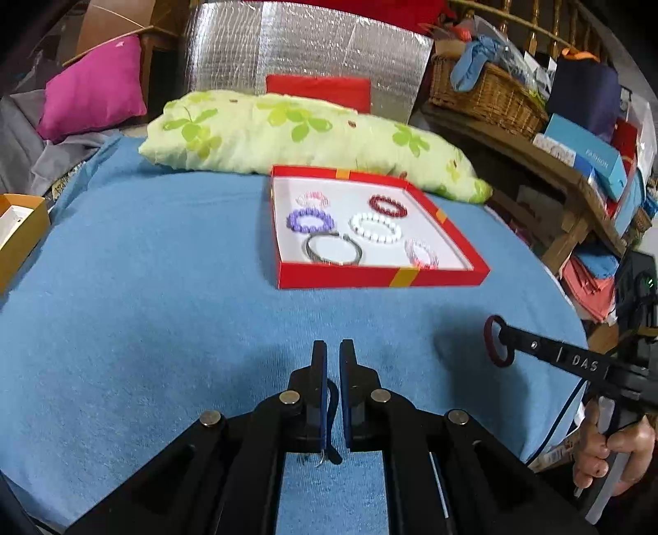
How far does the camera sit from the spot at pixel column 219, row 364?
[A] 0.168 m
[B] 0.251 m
A
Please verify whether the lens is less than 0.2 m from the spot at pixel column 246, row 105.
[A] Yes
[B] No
B
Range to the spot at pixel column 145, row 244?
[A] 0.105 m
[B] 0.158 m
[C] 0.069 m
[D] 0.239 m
D
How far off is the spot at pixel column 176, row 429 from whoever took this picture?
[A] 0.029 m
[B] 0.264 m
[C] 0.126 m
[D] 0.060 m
C
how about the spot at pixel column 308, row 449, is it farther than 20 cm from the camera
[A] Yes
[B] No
B
